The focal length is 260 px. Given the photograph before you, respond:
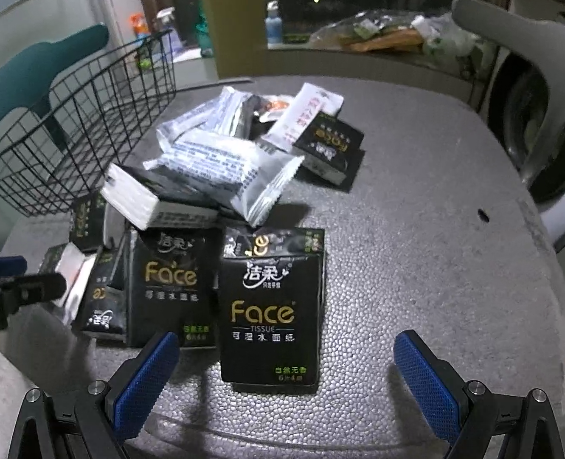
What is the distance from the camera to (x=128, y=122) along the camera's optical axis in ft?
0.915

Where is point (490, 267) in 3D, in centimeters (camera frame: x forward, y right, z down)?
(17.2, 18.0, 2.7)

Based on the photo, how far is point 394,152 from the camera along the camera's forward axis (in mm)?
249

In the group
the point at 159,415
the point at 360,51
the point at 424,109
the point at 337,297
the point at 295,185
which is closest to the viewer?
the point at 159,415

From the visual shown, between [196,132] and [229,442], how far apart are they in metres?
0.204

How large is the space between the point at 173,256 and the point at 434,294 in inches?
6.68

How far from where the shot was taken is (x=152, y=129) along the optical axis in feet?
0.885

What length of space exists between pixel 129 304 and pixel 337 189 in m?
0.174

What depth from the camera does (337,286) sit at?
0.537ft

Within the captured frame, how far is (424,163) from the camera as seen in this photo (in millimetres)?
242

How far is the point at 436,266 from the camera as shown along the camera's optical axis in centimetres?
17.2

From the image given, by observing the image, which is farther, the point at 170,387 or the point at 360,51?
the point at 360,51

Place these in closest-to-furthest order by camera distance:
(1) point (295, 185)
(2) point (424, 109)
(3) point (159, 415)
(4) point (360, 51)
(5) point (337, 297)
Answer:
(3) point (159, 415)
(5) point (337, 297)
(1) point (295, 185)
(2) point (424, 109)
(4) point (360, 51)

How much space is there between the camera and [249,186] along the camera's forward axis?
164 mm

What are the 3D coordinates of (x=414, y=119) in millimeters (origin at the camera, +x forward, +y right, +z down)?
(297, 174, -151)

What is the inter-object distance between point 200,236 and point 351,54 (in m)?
0.843

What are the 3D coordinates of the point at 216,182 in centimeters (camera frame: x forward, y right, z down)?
(16.5, -4.3, -3.1)

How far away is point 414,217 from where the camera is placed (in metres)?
0.199

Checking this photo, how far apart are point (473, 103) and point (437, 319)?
89.0cm

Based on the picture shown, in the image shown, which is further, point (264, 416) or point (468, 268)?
point (468, 268)

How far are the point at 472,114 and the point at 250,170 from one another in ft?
1.387

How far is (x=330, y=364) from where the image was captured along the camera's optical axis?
0.134 metres

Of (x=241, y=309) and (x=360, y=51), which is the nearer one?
(x=241, y=309)
